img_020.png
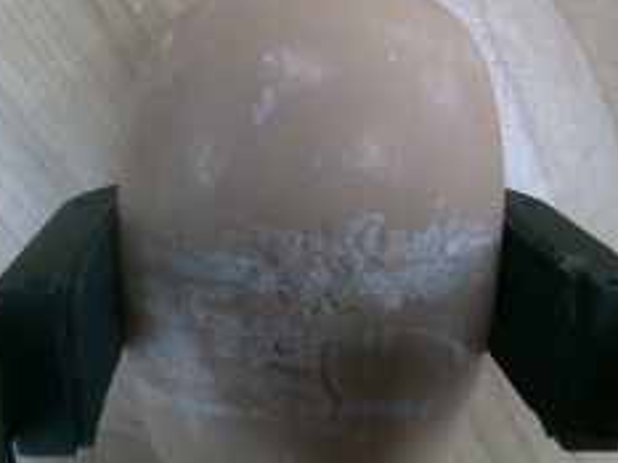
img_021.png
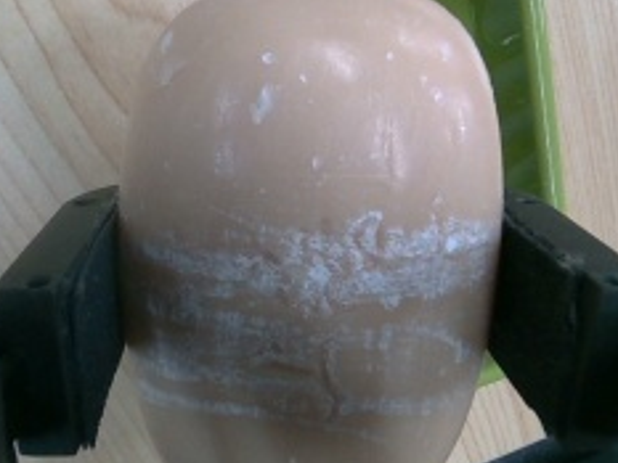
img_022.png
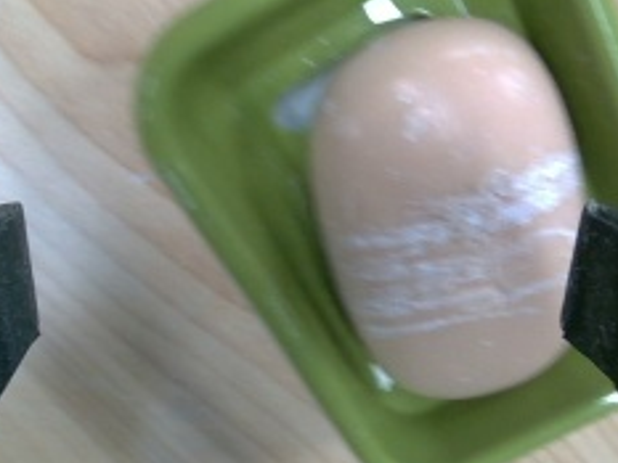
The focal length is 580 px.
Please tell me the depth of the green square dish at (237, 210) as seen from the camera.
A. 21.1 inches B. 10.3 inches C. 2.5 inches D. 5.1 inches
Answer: D
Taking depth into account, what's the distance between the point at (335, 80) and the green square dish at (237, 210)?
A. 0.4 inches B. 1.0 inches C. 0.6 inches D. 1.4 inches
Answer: D
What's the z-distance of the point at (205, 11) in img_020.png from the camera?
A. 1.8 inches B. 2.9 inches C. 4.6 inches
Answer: B
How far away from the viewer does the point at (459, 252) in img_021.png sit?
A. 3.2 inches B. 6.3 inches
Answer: A
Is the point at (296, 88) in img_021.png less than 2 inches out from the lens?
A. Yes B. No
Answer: B
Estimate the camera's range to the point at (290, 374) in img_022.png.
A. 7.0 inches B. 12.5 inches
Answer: A
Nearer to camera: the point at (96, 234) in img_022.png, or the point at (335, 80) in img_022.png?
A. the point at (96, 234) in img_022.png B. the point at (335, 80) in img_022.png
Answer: B
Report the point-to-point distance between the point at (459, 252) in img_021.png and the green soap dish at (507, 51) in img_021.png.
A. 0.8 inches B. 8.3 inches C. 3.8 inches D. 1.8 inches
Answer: C
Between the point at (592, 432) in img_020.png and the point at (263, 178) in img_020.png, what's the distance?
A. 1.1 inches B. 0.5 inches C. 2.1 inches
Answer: C
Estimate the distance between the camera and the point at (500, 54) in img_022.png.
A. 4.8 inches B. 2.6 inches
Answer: A
